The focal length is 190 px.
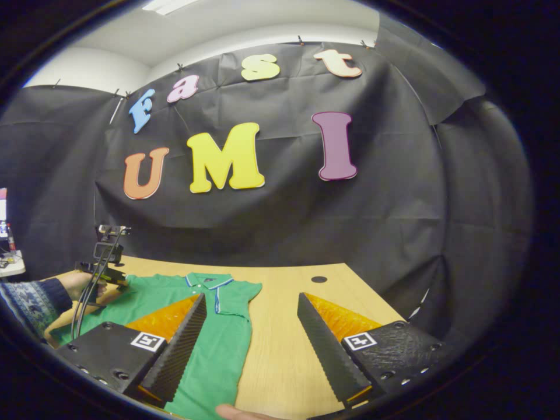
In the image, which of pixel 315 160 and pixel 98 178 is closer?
pixel 315 160

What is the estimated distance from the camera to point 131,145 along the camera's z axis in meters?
0.79

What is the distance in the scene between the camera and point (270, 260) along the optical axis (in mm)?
753

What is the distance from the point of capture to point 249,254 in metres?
0.76

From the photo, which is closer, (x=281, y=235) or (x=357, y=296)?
(x=357, y=296)

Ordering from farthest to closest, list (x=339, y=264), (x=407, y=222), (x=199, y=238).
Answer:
(x=199, y=238) > (x=339, y=264) > (x=407, y=222)

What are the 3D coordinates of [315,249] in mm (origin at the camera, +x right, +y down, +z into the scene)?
(148, 181, 727)

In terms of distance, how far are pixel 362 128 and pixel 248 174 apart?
0.51 m

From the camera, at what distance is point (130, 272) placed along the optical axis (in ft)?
1.78

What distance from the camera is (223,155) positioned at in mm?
737

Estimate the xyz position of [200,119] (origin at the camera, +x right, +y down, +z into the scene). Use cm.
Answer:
(-37.0, -50.8, 75.0)

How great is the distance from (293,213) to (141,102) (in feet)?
4.28

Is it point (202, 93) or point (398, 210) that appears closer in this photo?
point (398, 210)

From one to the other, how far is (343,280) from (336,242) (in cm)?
19.3

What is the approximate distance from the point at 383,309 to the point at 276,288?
32.9cm

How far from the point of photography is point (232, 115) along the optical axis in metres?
0.72

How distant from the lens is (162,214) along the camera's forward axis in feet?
2.51

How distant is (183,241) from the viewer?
2.529 ft

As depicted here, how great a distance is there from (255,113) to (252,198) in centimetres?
42.6

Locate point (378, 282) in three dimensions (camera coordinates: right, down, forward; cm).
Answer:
(40.8, 31.8, 61.5)

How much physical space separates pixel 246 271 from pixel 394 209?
2.041 ft

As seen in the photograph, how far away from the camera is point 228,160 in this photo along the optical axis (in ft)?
2.41

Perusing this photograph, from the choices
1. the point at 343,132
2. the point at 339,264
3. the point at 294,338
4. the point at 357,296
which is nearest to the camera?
the point at 294,338
